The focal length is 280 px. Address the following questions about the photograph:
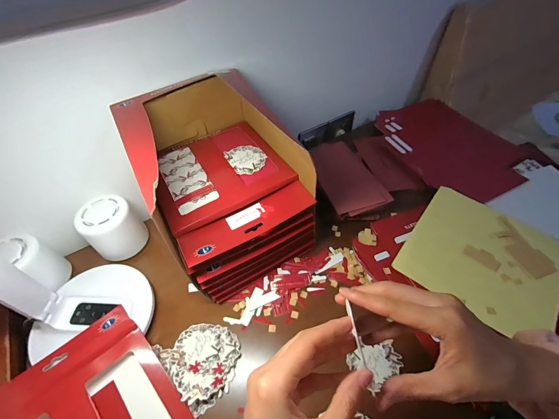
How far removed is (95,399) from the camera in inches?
13.07

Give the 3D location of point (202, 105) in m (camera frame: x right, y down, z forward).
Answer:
(-0.130, -0.176, 0.468)

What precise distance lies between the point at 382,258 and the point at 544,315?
8.69 inches

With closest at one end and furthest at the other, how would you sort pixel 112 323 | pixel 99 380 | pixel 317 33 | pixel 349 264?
pixel 99 380 → pixel 112 323 → pixel 349 264 → pixel 317 33

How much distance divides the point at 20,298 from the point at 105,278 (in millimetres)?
108

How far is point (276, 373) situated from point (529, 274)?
1.487ft

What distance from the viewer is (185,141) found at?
0.48 meters

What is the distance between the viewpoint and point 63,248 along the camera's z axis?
47.8 cm

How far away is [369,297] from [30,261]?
47.4cm

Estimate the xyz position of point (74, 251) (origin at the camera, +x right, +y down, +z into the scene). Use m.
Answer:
(-0.369, 0.075, 0.497)

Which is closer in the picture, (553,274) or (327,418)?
(327,418)

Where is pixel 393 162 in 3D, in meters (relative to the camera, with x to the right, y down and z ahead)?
(0.253, -0.104, 0.616)

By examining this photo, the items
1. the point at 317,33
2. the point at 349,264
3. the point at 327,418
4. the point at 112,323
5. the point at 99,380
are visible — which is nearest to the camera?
the point at 327,418

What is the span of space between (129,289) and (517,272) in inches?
23.79

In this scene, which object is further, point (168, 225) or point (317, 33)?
point (317, 33)

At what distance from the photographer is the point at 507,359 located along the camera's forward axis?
0.21m

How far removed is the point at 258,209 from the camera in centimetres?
39.9

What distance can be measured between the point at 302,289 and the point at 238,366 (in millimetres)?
145

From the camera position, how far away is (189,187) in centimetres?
41.0

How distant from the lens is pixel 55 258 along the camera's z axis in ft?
1.48

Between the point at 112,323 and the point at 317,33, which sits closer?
the point at 112,323

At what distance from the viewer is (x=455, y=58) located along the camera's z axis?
0.71 meters

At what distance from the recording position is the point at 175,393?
345 mm
